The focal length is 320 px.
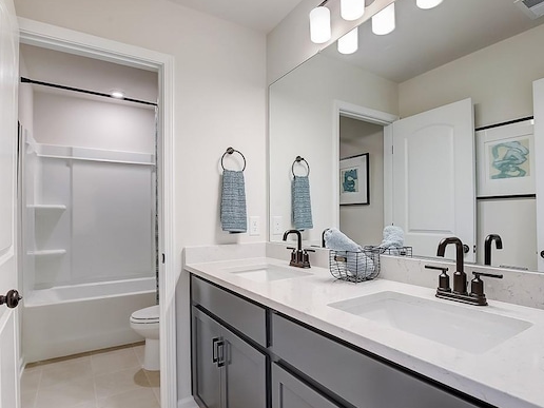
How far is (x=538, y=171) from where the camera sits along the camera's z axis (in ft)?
3.29

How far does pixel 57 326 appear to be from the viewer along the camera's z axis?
2466 mm

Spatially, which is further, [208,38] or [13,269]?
[208,38]

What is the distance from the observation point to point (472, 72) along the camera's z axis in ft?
3.85

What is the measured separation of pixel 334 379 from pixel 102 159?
10.6 feet

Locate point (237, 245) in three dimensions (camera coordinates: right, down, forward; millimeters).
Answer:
(-218, 263, 2034)

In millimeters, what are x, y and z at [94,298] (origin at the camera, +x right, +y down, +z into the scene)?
(-1463, 783, 2616)

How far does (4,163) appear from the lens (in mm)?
1128

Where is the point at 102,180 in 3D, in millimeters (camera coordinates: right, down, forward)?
(-1752, -238, 3314)

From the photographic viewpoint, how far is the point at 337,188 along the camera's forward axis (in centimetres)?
178

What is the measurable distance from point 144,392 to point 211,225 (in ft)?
3.78

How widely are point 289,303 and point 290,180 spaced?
1150mm

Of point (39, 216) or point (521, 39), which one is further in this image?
point (39, 216)

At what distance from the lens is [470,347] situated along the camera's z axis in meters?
0.87

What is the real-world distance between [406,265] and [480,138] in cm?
54

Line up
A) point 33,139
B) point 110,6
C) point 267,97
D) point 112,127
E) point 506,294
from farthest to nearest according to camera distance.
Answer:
point 112,127 > point 33,139 > point 267,97 > point 110,6 > point 506,294

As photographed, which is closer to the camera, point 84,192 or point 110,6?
point 110,6

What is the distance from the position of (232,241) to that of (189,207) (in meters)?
0.36

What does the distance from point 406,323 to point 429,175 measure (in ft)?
1.98

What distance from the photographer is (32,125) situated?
2.98 m

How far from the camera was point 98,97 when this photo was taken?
3216 millimetres

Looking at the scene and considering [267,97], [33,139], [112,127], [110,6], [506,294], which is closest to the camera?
[506,294]

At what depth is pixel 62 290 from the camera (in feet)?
9.66
